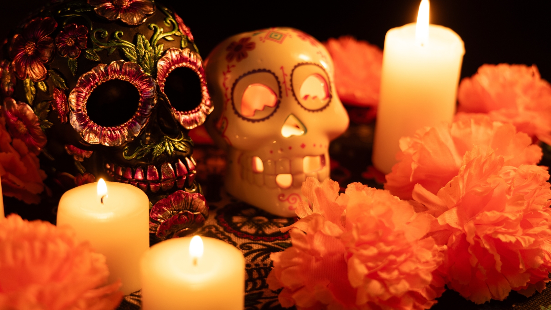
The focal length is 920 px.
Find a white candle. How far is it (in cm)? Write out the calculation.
Location: (110, 226)
Edges: (85, 184), (140, 288)
Size in pixels = √((140 - 85)² + (288 - 184)²) = 118 px
True size ≈ 6.1 cm
Distance = focal length × true size / size in pixels = 920 × 6.1 / 118 = 47.6 cm
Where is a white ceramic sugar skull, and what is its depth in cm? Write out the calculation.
Location: (274, 113)
Edges: (269, 29), (279, 214)
Size in pixels = √((279 - 269)² + (214 - 29)²) = 185 px
True size ≈ 11.3 cm
Distance = focal length × true size / size in pixels = 920 × 11.3 / 185 = 56.2 cm
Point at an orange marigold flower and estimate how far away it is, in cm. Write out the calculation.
Location: (450, 151)
Edges: (387, 174), (527, 134)
Size in pixels = √((527 - 387)² + (174 - 134)²) = 146 px
True size ≈ 8.3 cm
Distance = focal length × true size / size in pixels = 920 × 8.3 / 146 = 52.3 cm
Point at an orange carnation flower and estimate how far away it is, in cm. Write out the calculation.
Location: (357, 252)
Edges: (272, 254), (441, 258)
Size in pixels = √((441 - 272)² + (258 - 254)²) = 169 px
True size ≈ 8.4 cm
Distance = focal length × true size / size in pixels = 920 × 8.4 / 169 = 45.7 cm
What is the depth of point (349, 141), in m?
0.680
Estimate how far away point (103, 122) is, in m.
0.519
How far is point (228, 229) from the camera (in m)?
0.549
